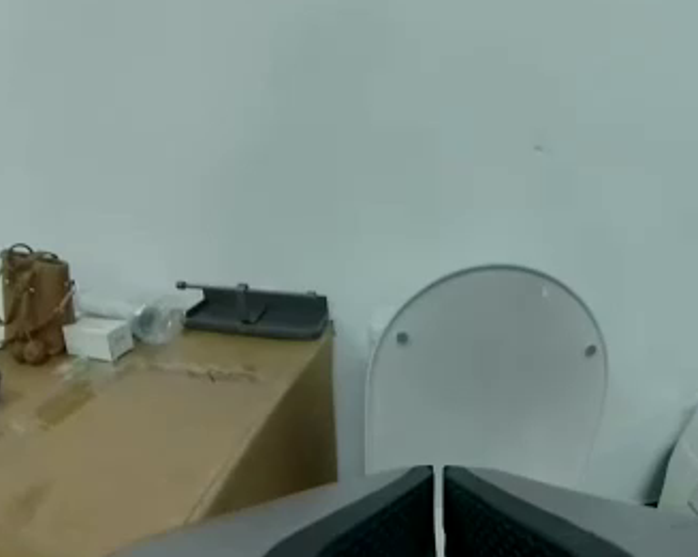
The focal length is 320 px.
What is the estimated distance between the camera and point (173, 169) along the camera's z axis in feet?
2.265

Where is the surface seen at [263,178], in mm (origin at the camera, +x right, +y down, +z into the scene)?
(-174, -199, 656)

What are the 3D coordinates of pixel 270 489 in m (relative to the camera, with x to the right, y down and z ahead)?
(-0.106, 0.246, 0.347)

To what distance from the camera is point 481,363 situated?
403mm

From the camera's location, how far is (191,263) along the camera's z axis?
0.716m

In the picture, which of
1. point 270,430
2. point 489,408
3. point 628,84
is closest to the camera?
point 270,430

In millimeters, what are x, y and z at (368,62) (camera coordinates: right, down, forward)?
(19, -421, 583)

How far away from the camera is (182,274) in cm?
72.5

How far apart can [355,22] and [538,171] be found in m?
0.475

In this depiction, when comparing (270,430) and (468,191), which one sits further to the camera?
(468,191)

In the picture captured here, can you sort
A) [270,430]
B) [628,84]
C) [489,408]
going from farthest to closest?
[628,84]
[489,408]
[270,430]

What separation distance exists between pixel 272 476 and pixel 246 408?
88 millimetres

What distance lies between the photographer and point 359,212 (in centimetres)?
63.1

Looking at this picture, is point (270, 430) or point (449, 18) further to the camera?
point (449, 18)

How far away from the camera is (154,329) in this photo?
585 mm

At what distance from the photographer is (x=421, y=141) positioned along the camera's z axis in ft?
1.930

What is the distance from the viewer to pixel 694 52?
1.348 feet

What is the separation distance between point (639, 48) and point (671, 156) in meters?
0.264

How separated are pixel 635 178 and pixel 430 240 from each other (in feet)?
1.558

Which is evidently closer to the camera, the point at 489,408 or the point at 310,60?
the point at 489,408

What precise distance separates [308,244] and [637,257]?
71.1 cm

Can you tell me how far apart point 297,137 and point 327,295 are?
31.8 centimetres

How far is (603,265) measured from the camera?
21.51 inches
